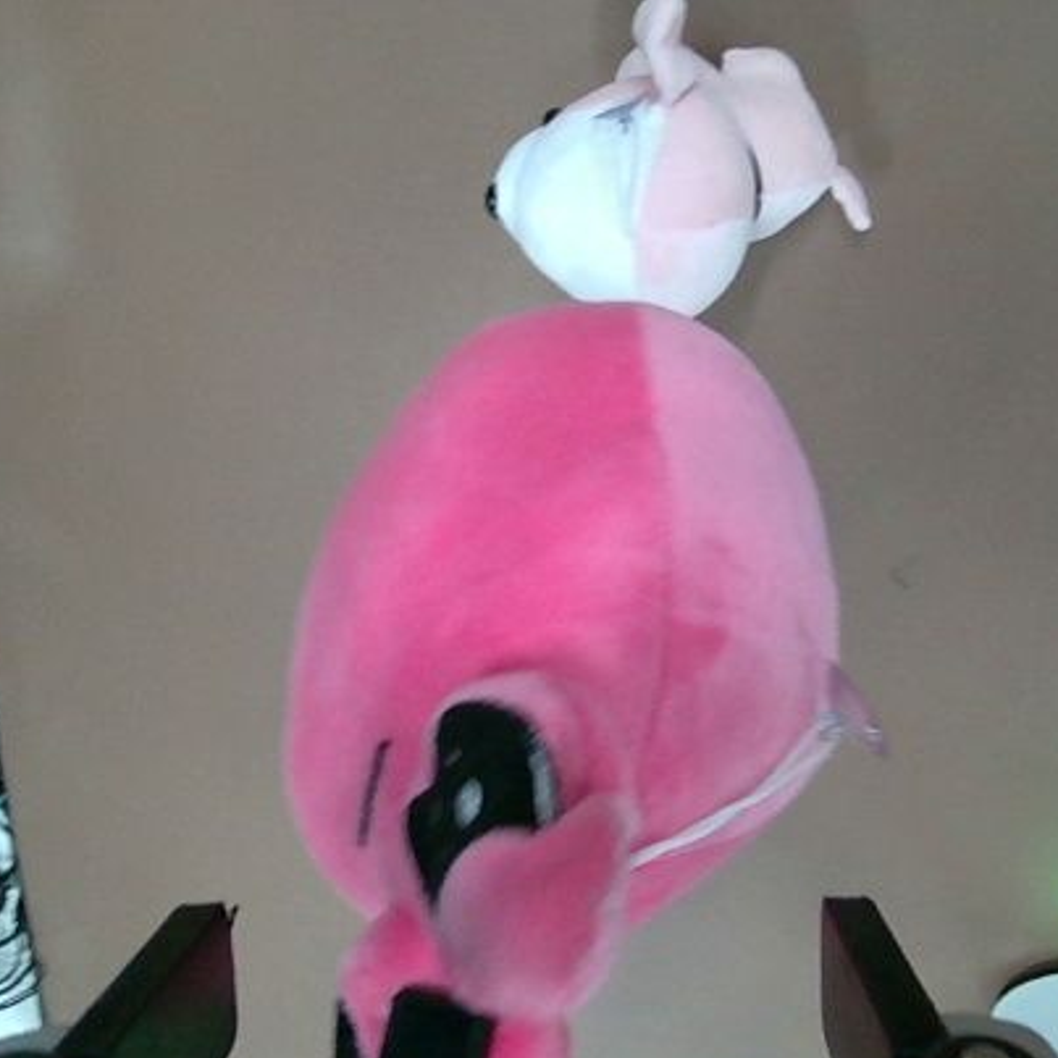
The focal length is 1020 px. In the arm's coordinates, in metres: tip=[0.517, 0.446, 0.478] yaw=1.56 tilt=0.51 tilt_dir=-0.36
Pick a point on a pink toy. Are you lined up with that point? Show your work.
Pink toy: pixel (636, 195)
Going straight down, the gripper lands at: (549, 836)
Offset right in the image: about -0.027 m, after correcting for the viewing angle (in raw pixels, the point is right of the landing spot)
Offset up in the image: about 0.030 m
Image right, in the arm's axes = (cos(yaw), sin(yaw)) = (cos(1.56), sin(1.56)) = (0.011, 1.000)
Image up, in the arm's axes = (-sin(yaw), cos(yaw)) = (-1.000, 0.011)
Move = offset right * image right + offset up * image up = -0.027 * (0.011, 1.000) + 0.030 * (-1.000, 0.011) = (-0.030, -0.027) m
Target = tip + move = (0.517, 0.446) + (-0.030, -0.027) = (0.487, 0.419) m
Length of the move = sqrt((-0.030)^2 + (-0.027)^2) = 0.040 m
Lined up (within 0.02 m)? 0.040 >= 0.02, so no
